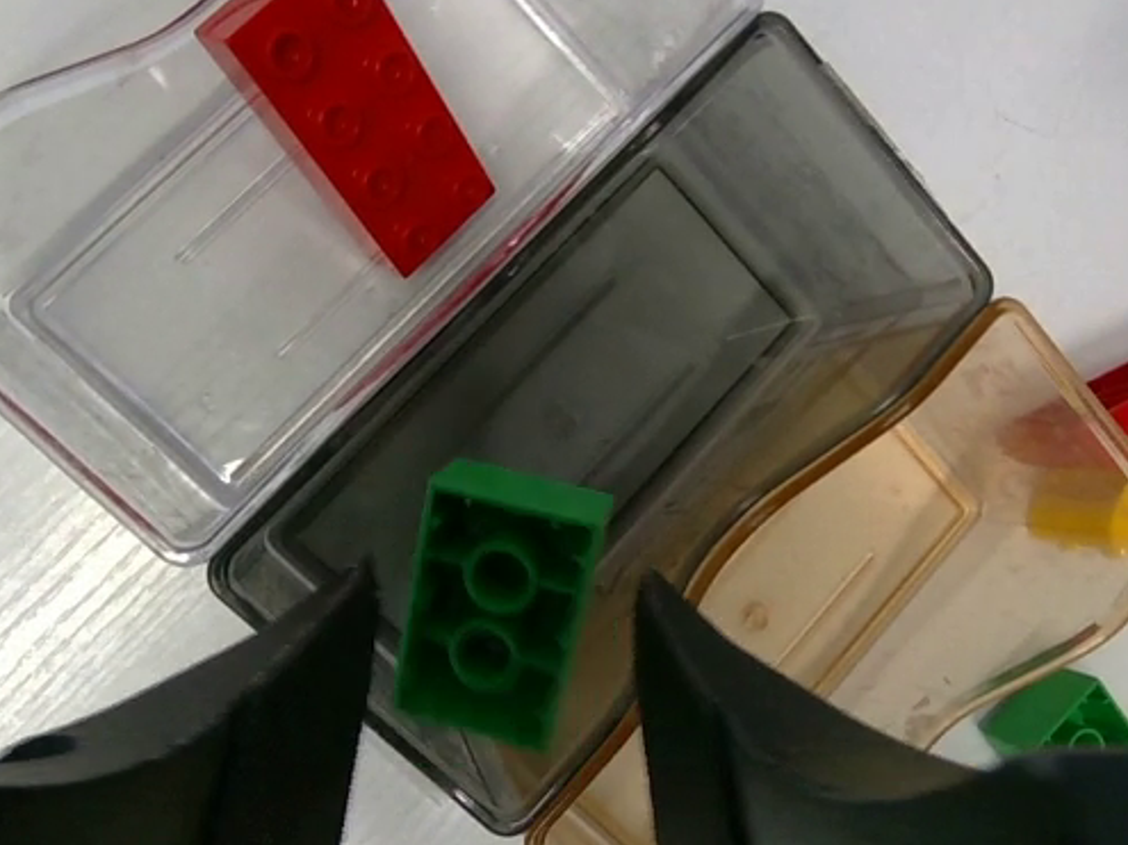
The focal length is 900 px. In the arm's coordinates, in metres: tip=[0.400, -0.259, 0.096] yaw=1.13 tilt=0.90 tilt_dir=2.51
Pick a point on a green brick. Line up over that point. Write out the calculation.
Green brick: at (495, 629)
Going straight down, the gripper lands at: (491, 576)
Gap right in the image ≈ 0.001 m
Gap up in the image ≈ -0.009 m
Image right, in the arm's axes = (cos(yaw), sin(yaw)) = (cos(1.13), sin(1.13)) = (0.427, 0.904)
Image up, in the arm's axes = (-sin(yaw), cos(yaw)) = (-0.904, 0.427)
Move = gap right * image right + gap up * image up = 0.001 * (0.427, 0.904) + (-0.009) * (-0.904, 0.427) = (0.009, -0.003) m
Goal = tip + move = (0.400, -0.259) + (0.009, -0.003) = (0.409, -0.262) m
Length of the move = sqrt(0.009^2 + (-0.003)^2) = 0.009 m
Lined up before the move (within 0.02 m)? 0.009 < 0.02, so yes
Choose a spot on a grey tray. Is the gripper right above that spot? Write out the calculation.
Grey tray: at (780, 244)
Going straight down, the gripper lands at: (491, 576)
Gap right in the image ≈ 0.089 m
Gap up in the image ≈ 0.081 m
Image right, in the arm's axes = (cos(yaw), sin(yaw)) = (cos(1.13), sin(1.13)) = (0.427, 0.904)
Image up, in the arm's axes = (-sin(yaw), cos(yaw)) = (-0.904, 0.427)
Move = gap right * image right + gap up * image up = 0.089 * (0.427, 0.904) + 0.081 * (-0.904, 0.427) = (-0.035, 0.115) m
Goal = tip + move = (0.400, -0.259) + (-0.035, 0.115) = (0.365, -0.144) m
Length of the move = sqrt((-0.035)^2 + 0.115^2) = 0.120 m
Lined up (within 0.02 m)? 0.120 >= 0.02, so no
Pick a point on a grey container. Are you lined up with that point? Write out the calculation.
Grey container: at (723, 313)
Going straight down, the gripper lands at: (491, 576)
Gap right in the image ≈ 0.078 m
Gap up in the image ≈ 0.064 m
Image right, in the arm's axes = (cos(yaw), sin(yaw)) = (cos(1.13), sin(1.13)) = (0.427, 0.904)
Image up, in the arm's axes = (-sin(yaw), cos(yaw)) = (-0.904, 0.427)
Move = gap right * image right + gap up * image up = 0.078 * (0.427, 0.904) + 0.064 * (-0.904, 0.427) = (-0.025, 0.098) m
Goal = tip + move = (0.400, -0.259) + (-0.025, 0.098) = (0.375, -0.161) m
Length of the move = sqrt((-0.025)^2 + 0.098^2) = 0.101 m
Lined up (within 0.02 m)? 0.101 >= 0.02, so no
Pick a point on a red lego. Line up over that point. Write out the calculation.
Red lego: at (349, 94)
Going straight down, the gripper lands at: (491, 576)
Gap right in the image ≈ -0.025 m
Gap up in the image ≈ 0.095 m
Image right, in the arm's axes = (cos(yaw), sin(yaw)) = (cos(1.13), sin(1.13)) = (0.427, 0.904)
Image up, in the arm's axes = (-sin(yaw), cos(yaw)) = (-0.904, 0.427)
Move = gap right * image right + gap up * image up = -0.025 * (0.427, 0.904) + 0.095 * (-0.904, 0.427) = (-0.097, 0.018) m
Goal = tip + move = (0.400, -0.259) + (-0.097, 0.018) = (0.303, -0.241) m
Length of the move = sqrt((-0.097)^2 + 0.018^2) = 0.099 m
Lined up before the move (within 0.02 m)? 0.099 >= 0.02, so no
